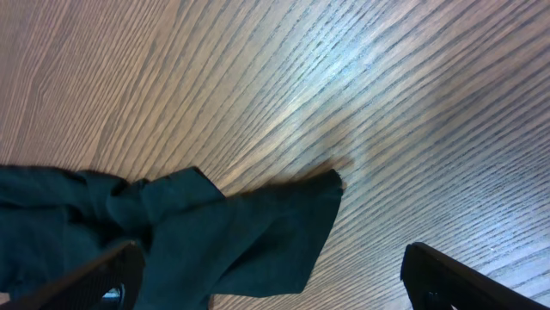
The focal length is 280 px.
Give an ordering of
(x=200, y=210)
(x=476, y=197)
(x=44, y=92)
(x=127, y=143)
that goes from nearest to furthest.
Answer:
(x=476, y=197), (x=200, y=210), (x=127, y=143), (x=44, y=92)

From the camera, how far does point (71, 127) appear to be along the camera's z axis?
300 millimetres

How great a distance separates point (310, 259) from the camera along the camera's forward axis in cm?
22.2

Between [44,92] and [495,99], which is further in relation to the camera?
[44,92]

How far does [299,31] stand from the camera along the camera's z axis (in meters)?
0.185

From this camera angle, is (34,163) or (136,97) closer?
(136,97)

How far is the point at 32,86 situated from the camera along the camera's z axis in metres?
0.307

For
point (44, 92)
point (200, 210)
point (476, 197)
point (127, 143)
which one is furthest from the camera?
point (44, 92)

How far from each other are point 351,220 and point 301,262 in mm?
55

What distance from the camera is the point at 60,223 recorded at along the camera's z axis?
1.012 feet

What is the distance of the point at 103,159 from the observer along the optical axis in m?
0.294

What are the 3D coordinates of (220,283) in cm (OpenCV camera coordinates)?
(-4.5, 11.3, 24.3)

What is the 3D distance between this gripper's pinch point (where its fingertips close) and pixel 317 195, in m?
0.116

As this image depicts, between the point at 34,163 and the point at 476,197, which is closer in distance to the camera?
the point at 476,197

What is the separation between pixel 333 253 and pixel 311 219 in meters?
0.035

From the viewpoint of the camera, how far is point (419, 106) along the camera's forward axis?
0.557 ft

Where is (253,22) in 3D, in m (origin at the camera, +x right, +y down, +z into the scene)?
(-0.013, -0.092, 0.195)

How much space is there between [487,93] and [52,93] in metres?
0.386

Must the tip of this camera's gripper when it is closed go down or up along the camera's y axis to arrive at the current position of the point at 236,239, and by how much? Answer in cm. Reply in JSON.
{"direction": "down", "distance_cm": 3.6}

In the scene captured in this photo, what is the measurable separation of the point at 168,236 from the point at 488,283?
0.250m

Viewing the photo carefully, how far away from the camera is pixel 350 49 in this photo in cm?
17.6

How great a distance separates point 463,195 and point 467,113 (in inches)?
2.02

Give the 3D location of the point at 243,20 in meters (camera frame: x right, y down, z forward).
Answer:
(-0.020, -0.095, 0.197)

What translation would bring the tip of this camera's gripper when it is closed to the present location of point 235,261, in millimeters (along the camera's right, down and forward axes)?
(-31, 56, 139)

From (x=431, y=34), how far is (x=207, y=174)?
19.3cm

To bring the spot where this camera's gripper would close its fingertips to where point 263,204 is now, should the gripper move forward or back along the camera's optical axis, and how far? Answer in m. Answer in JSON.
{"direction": "forward", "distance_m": 0.126}

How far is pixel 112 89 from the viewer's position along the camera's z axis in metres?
0.263
